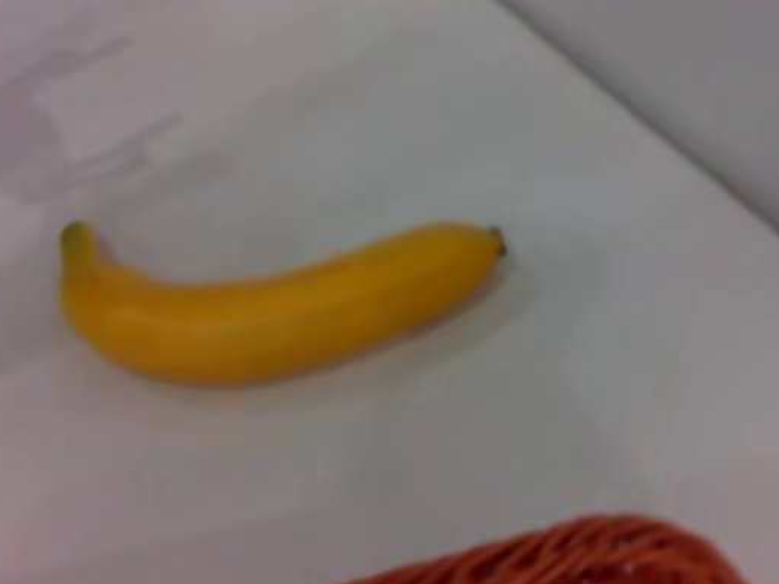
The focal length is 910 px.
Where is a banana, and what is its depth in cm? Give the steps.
Location: (272, 317)
Edge pixels: (61, 303), (461, 305)
Span in pixels = √((461 − 61)² + (305 − 303)²) = 400 px
True span ≈ 16.1 cm
Distance = focal length × true span / span in pixels = 910 × 16.1 / 400 = 36.6 cm
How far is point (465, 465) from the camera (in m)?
0.35
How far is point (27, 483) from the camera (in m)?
0.35
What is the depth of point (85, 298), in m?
0.36
